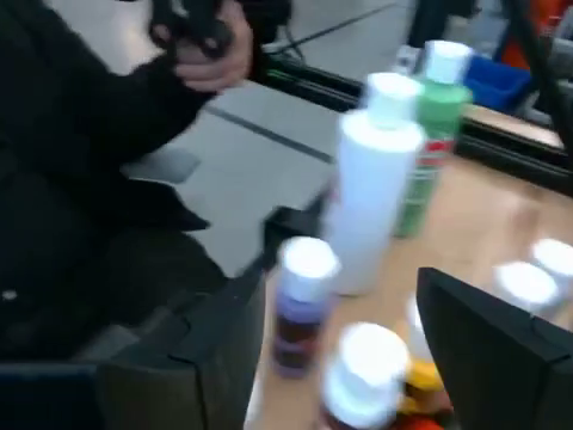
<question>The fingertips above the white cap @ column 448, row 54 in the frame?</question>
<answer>No.</answer>
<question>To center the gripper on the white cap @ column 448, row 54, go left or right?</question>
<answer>The answer is right.</answer>
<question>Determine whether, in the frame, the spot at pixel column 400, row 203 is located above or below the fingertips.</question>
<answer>The spot at pixel column 400, row 203 appears above the fingertips in the frame.</answer>
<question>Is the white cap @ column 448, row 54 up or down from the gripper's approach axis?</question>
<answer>Go up.</answer>
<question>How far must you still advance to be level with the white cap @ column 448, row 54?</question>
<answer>Around 0.194 metres forward.</answer>
